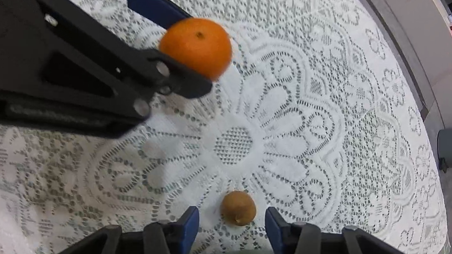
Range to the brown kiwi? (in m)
0.180
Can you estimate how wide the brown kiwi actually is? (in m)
0.030
